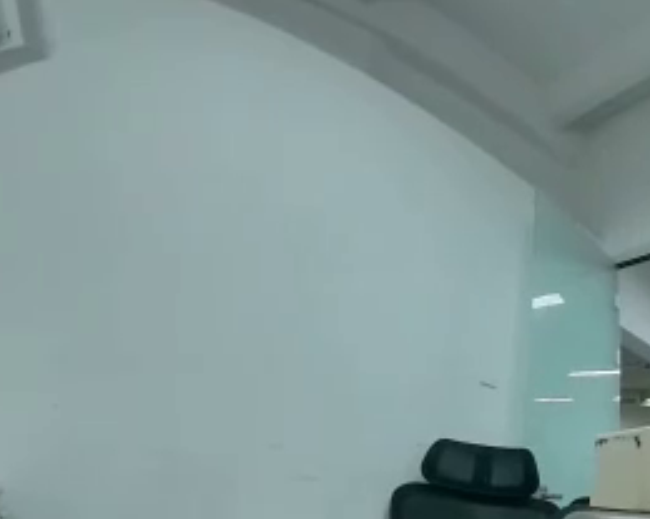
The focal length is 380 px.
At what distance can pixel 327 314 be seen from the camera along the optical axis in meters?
1.259

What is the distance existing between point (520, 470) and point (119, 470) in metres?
1.159

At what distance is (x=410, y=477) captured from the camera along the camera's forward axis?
1136mm

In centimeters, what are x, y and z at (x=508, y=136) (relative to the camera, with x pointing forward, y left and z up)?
(238.5, -115.4, 87.8)

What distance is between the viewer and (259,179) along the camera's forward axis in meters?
1.350

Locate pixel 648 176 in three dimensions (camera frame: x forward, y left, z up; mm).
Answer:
(2069, -2126, 728)

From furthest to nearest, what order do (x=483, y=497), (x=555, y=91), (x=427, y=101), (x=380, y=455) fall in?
1. (x=555, y=91)
2. (x=427, y=101)
3. (x=380, y=455)
4. (x=483, y=497)

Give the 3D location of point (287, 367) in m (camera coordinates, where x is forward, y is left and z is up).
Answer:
(1.148, 0.123, -0.320)

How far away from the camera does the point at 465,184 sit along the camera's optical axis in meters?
1.746

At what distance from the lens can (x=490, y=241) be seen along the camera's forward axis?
5.531ft

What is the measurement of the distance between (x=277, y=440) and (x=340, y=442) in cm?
20.1

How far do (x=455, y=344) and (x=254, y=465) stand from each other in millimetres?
871

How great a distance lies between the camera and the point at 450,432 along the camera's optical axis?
4.126ft

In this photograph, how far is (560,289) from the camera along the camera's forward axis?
64.99 inches

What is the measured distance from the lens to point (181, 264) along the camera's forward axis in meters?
1.161

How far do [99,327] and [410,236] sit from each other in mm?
1091

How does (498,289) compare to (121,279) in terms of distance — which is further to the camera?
(498,289)

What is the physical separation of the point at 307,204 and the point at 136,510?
1066 millimetres

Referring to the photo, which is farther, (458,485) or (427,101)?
(427,101)

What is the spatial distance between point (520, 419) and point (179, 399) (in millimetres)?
1351

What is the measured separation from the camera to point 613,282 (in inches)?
75.17

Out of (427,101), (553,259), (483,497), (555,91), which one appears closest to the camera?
(483,497)

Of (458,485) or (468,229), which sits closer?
(458,485)
